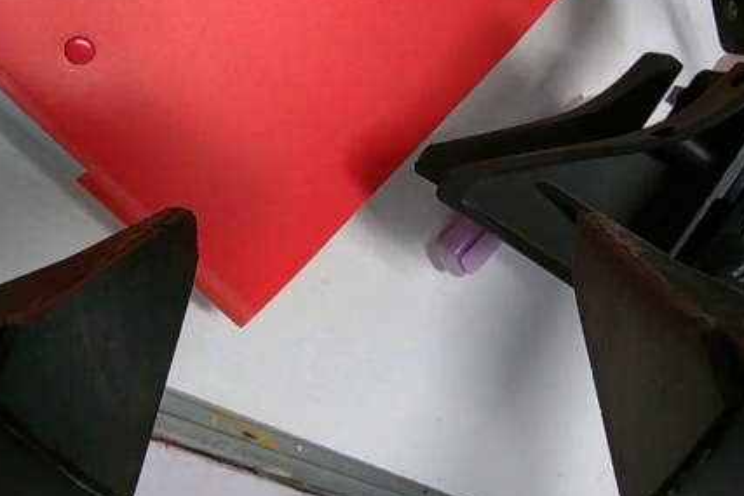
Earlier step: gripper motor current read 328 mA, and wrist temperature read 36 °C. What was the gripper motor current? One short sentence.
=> The gripper motor current was 328 mA.
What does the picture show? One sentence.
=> A wrist camera view shows dark gripper fingers over a white surface with a red sheet or folder, a small purple object and another black gripper-like device.
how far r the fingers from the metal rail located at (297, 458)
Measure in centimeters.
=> ~22.2 cm
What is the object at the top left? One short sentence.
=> It is a flat red sheet or folder with a small round red stud.
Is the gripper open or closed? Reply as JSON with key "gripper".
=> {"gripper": "open"}
